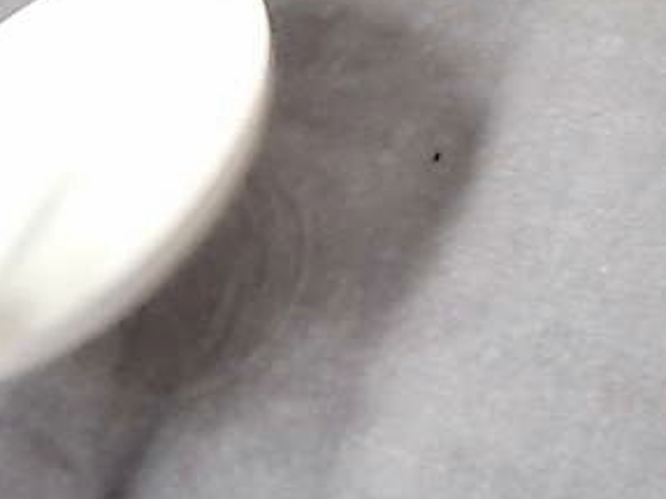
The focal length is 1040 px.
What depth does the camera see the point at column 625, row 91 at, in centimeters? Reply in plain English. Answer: The point at column 625, row 91 sits 41.9 centimeters from the camera.
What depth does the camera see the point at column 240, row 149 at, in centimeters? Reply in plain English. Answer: The point at column 240, row 149 sits 35.9 centimeters from the camera.
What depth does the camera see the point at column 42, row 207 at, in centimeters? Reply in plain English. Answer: The point at column 42, row 207 sits 42.6 centimeters from the camera.
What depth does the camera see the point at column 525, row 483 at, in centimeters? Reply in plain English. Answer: The point at column 525, row 483 sits 37.8 centimeters from the camera.
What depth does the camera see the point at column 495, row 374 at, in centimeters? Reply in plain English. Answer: The point at column 495, row 374 sits 39.6 centimeters from the camera.
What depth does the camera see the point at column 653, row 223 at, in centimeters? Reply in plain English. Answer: The point at column 653, row 223 sits 39.6 centimeters from the camera.
